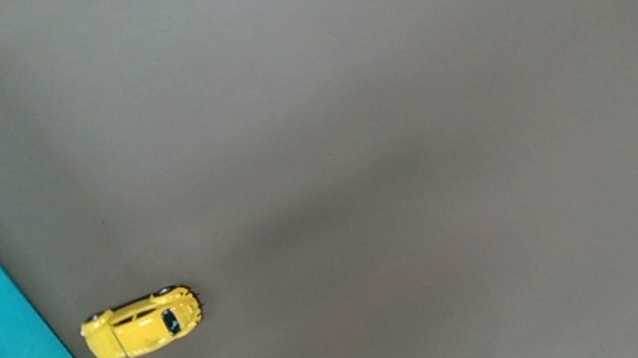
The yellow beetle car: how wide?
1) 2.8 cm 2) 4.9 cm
2
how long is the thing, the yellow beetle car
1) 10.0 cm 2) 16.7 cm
1
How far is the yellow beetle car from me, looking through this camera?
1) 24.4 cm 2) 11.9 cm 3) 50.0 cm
3
